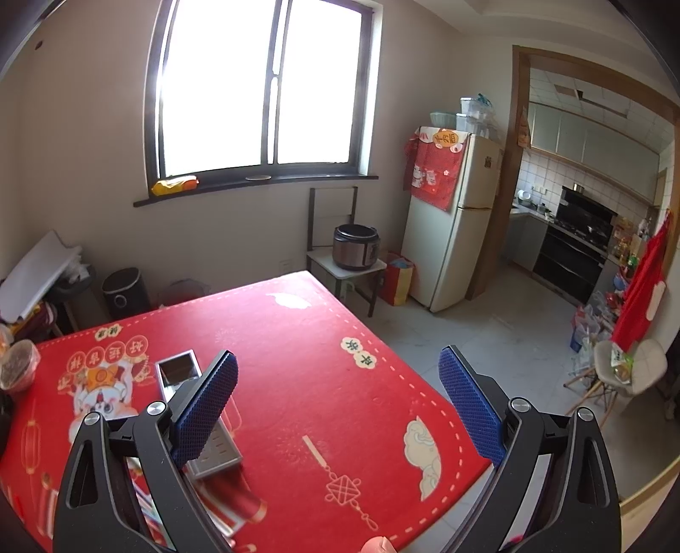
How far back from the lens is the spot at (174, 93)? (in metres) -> Approximately 0.913 metres.
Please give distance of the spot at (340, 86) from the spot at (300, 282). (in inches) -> Approximately 57.4 inches.
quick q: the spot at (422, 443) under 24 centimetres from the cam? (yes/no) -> No.
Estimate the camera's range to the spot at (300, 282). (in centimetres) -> Approximately 85.7 centimetres.
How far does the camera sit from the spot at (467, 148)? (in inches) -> Approximately 52.5 inches.
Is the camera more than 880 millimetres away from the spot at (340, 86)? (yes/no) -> Yes.
